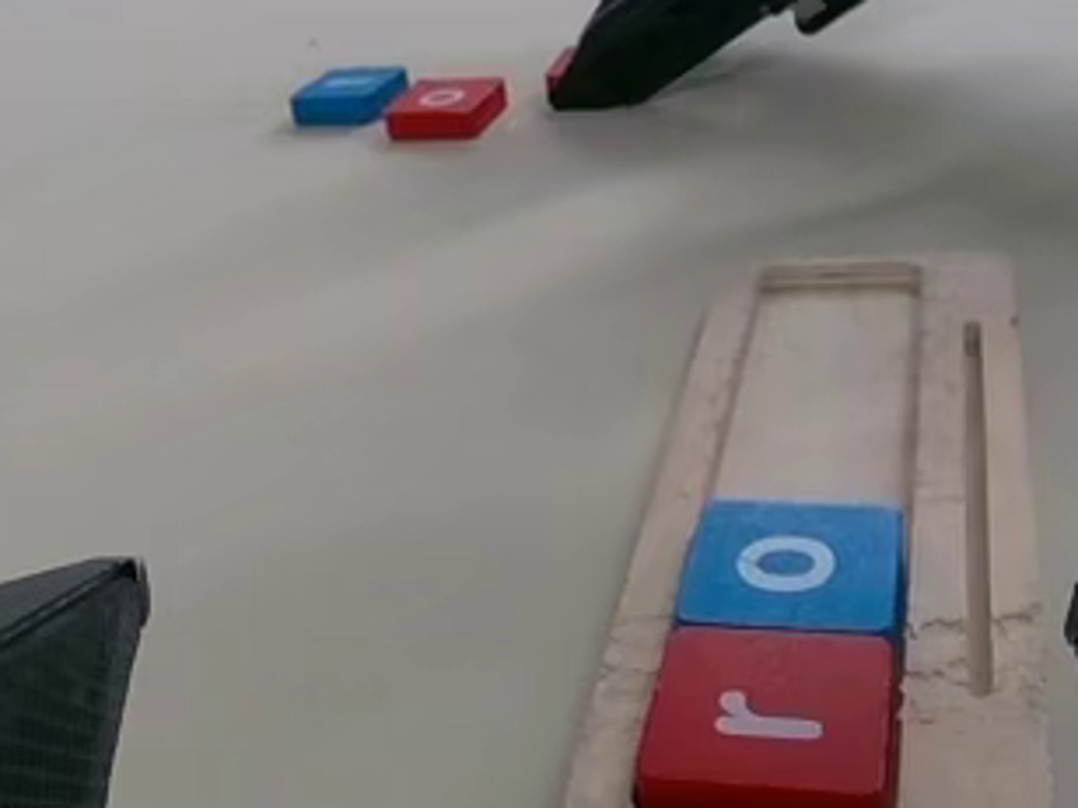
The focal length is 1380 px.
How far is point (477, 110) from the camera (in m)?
0.415
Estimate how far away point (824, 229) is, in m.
0.322
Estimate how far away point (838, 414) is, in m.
0.249
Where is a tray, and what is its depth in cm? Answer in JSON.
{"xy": [1009, 736], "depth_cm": 17.5}
